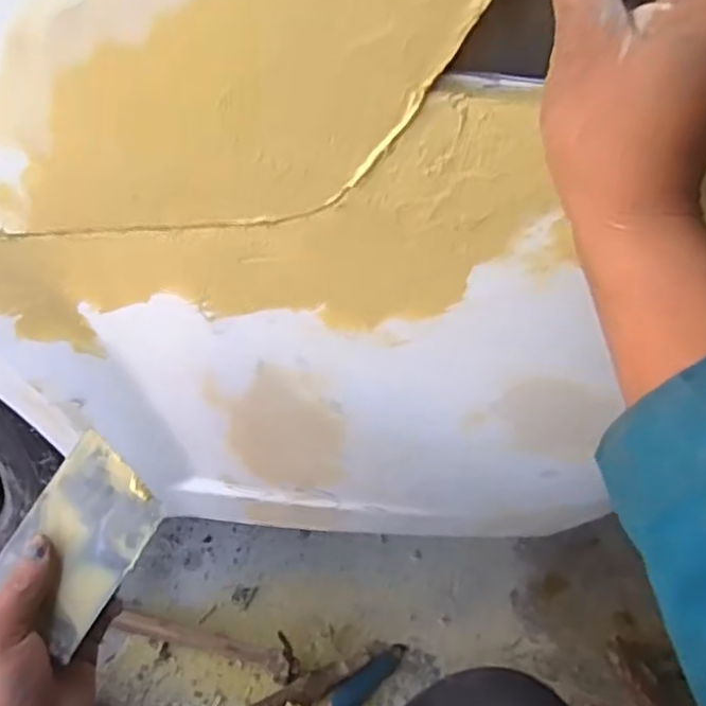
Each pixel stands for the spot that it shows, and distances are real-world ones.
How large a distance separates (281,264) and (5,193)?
0.202 metres

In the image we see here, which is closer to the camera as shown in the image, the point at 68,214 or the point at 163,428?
the point at 68,214

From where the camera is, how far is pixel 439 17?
399mm

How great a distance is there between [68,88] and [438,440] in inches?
14.96

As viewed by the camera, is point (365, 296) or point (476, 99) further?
point (365, 296)

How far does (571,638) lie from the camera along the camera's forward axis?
113.4cm

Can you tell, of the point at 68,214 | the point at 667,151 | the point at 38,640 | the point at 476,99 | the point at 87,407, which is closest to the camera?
the point at 667,151

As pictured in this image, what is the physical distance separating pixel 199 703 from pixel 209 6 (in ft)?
2.766

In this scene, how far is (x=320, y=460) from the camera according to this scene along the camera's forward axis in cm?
65.2

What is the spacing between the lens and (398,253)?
19.23 inches

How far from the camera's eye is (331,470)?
662 millimetres

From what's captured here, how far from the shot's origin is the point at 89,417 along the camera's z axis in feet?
2.050

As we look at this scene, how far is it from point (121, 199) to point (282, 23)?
0.512ft

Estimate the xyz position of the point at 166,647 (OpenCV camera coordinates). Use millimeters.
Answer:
(-267, 426, 955)

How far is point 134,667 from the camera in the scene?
92.0 cm

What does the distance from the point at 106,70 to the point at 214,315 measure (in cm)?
17.9

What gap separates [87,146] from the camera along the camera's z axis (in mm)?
454

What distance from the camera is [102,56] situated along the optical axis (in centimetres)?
42.0

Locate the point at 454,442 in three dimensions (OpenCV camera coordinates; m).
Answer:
(0.081, 0.077, 0.611)

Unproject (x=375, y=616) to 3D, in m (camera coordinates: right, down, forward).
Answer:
(0.034, 0.394, 1.040)

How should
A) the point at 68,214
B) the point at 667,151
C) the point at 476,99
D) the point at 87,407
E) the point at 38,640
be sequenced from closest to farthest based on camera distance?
the point at 667,151 → the point at 38,640 → the point at 476,99 → the point at 68,214 → the point at 87,407

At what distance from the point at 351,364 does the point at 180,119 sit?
0.211m

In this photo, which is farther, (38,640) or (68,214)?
(68,214)
